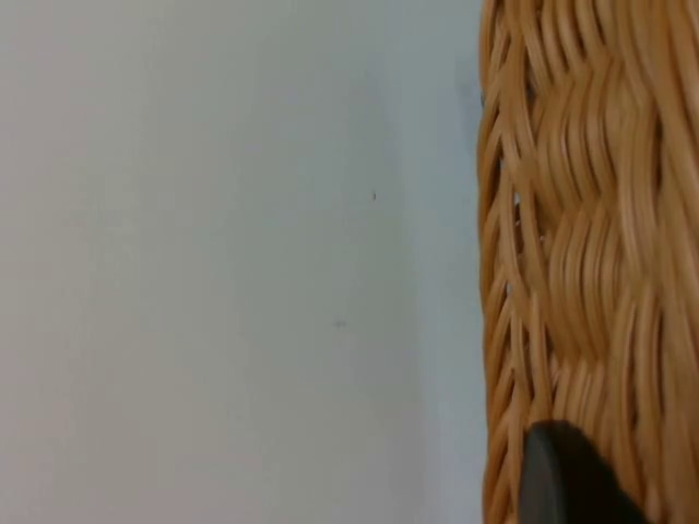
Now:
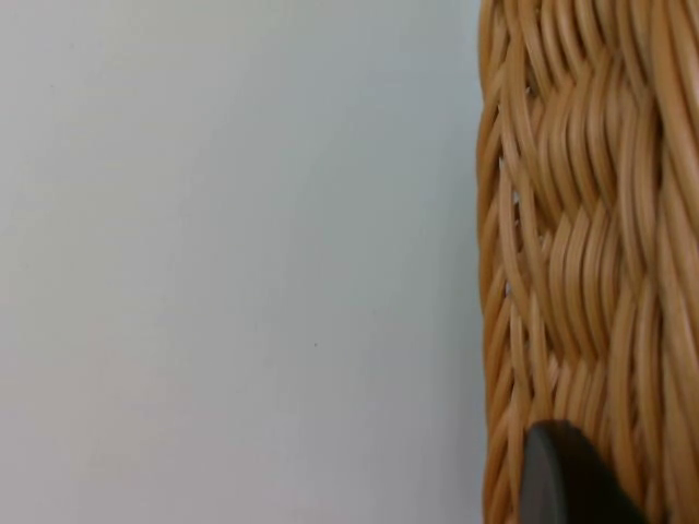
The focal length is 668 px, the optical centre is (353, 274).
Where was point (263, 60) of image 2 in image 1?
[38, 254]
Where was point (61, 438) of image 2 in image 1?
out of view
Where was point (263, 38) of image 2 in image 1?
[37, 232]
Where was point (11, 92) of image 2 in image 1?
out of view
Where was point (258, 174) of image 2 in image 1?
[41, 370]
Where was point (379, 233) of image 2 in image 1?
[190, 396]
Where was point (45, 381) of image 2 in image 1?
out of view
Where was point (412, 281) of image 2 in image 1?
[233, 437]
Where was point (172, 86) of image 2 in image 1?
out of view
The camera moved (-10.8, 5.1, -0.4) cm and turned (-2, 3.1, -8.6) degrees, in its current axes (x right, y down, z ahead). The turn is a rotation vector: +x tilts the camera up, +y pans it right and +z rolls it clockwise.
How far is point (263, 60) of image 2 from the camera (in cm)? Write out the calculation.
In image 1: (38, 254)
Lens distortion: small
With the camera's turn undone = (38, 254) rotated by (2, -3.1, 8.6) degrees = (0, 179)
Parallax in x = 0 - 263 = -263 px
Pixels from centre = 0 - 353 = -353 px
Depth = (focal length * move right - pixels from centre * move ahead) / parallax = (668 * (-10.8) - (-353) * (-0.4)) / (-263) = (-7214.4 - 141.2) / (-263) = -7355.6 / (-263) = 28.0 cm
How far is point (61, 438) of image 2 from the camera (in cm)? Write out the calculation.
In image 1: out of view, so can't triangulate
Estimated depth ~ 22.8 cm
